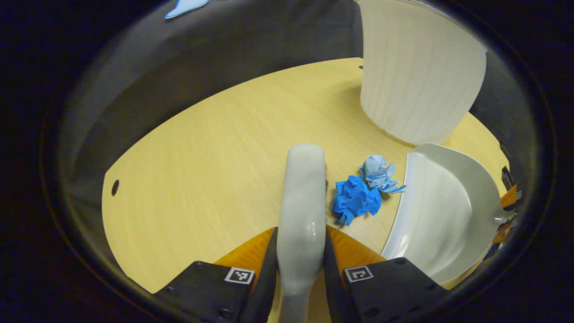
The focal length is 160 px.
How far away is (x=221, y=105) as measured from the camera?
0.32 m

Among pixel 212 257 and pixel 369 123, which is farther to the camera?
pixel 369 123

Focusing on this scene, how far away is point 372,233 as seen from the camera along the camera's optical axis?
14.1cm

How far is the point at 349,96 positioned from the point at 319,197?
0.911ft

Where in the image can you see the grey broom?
[304, 195]

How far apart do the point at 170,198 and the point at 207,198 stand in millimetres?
78

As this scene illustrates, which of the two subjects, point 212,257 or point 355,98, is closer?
point 212,257

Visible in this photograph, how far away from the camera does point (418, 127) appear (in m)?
0.16

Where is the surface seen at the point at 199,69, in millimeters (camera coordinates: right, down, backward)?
(-227, -258, -281)

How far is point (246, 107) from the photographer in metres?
0.30

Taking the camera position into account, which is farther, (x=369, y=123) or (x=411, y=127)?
(x=369, y=123)

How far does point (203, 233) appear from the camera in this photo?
15.9 centimetres

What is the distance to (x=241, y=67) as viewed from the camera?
1.116 feet

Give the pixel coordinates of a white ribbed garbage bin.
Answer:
[416,71]

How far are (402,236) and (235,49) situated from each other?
53.0 cm

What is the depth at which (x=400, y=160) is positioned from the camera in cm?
18.9

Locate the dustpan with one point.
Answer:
[441, 215]

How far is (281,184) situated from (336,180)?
0.07m

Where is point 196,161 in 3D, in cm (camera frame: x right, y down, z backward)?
(-15.0, 0.2, -22.8)

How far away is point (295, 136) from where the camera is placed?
23.6 cm
